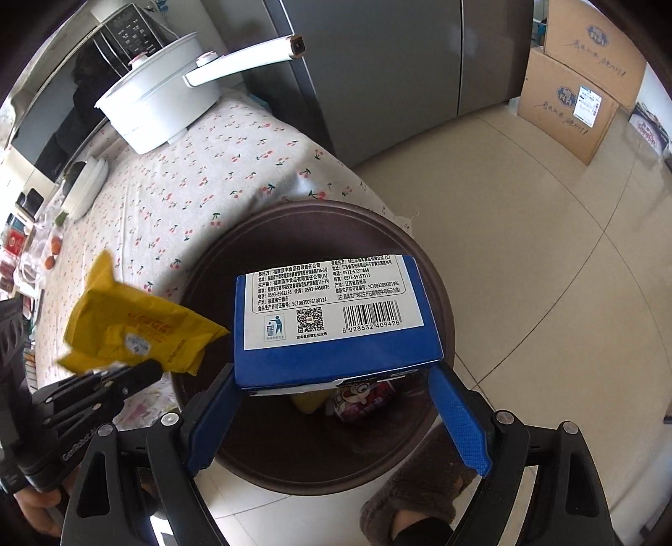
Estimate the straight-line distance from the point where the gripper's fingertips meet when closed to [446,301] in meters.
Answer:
0.096

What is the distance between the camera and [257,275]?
12.2 centimetres

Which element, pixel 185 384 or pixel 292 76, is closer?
pixel 185 384

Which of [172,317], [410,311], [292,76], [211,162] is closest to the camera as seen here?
[410,311]

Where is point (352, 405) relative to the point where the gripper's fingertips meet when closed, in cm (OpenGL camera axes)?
(1.9, -11.6, -20.4)

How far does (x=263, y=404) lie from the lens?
0.310 metres

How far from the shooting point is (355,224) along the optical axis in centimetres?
22.9

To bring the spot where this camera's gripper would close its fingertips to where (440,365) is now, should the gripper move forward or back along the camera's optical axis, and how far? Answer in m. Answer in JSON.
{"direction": "back", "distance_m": 0.027}

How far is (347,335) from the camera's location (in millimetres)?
107

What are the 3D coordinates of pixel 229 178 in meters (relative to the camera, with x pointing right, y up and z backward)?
(-0.113, 0.122, -0.234)

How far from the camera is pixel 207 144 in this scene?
289mm

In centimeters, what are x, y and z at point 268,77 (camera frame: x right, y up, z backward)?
(-16.5, 51.9, -43.7)

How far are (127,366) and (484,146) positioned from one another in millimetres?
843

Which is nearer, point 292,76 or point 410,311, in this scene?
point 410,311

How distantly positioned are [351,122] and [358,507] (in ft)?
2.472

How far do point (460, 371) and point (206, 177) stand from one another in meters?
0.491

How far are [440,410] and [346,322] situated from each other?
56 mm

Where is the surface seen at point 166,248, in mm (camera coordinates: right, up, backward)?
(-172, 47, -216)

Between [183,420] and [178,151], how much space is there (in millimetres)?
419

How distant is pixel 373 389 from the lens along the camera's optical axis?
0.338m

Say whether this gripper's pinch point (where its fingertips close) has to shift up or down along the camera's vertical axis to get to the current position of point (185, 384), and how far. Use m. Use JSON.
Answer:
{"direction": "down", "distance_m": 0.049}

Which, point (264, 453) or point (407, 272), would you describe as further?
point (264, 453)

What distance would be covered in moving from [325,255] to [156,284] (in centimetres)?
19.0

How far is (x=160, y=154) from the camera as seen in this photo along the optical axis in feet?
1.091

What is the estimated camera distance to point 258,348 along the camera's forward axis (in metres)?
0.105

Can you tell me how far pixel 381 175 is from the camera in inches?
22.37

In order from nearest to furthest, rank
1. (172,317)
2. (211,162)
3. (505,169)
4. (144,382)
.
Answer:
1. (144,382)
2. (172,317)
3. (211,162)
4. (505,169)
